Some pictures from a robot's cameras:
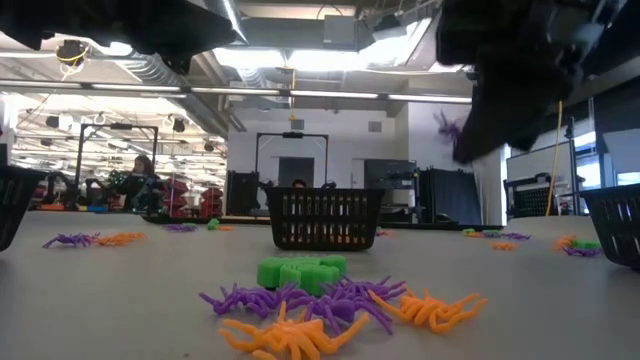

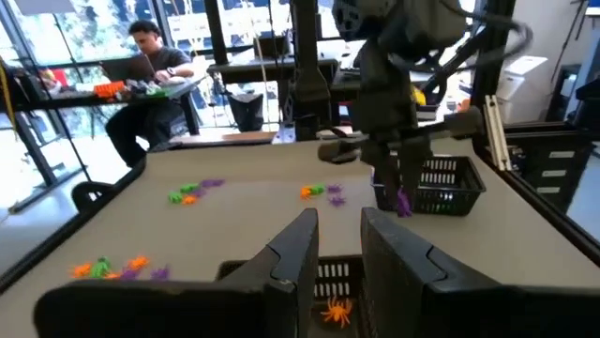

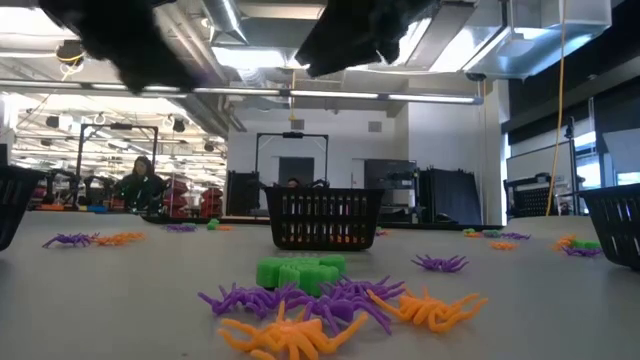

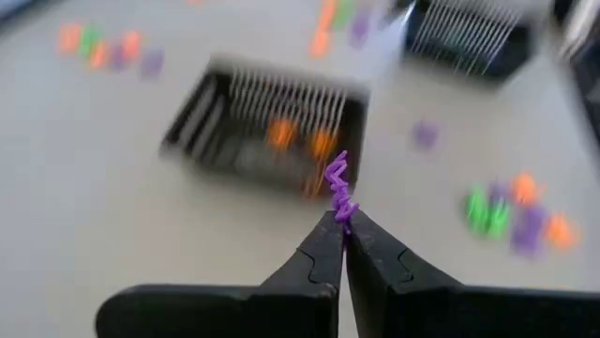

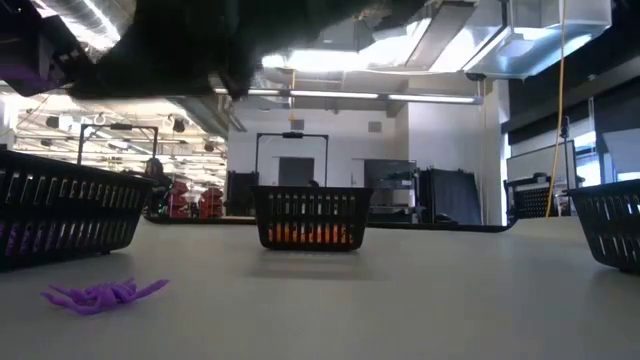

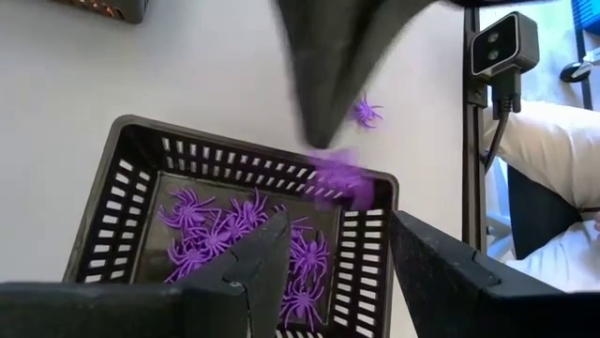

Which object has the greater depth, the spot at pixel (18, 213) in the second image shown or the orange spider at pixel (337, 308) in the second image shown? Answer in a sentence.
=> The spot at pixel (18, 213) in the second image shown is farther.
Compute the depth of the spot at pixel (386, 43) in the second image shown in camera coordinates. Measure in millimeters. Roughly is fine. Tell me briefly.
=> About 320mm from the camera.
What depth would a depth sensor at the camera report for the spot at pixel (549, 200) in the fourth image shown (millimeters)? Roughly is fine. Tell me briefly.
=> Looks like 297mm.
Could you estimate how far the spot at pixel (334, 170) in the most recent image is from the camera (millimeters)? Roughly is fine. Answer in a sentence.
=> It's roughly 184mm from the lens.
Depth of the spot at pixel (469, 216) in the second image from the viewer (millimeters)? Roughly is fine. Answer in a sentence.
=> I'd say 435mm.
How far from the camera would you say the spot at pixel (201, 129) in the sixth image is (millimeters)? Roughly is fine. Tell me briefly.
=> About 218mm.
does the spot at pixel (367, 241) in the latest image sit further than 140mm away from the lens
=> yes
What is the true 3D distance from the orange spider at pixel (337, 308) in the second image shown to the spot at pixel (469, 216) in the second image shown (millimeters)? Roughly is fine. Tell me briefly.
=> Best guess: 251mm.
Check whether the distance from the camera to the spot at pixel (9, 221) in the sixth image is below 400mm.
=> yes
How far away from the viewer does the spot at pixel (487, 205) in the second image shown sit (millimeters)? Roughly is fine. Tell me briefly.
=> Roughly 456mm.
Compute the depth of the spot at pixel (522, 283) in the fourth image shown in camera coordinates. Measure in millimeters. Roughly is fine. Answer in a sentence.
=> That's 248mm.
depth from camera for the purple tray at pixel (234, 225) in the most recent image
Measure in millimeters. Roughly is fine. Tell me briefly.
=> Depth: 203mm.
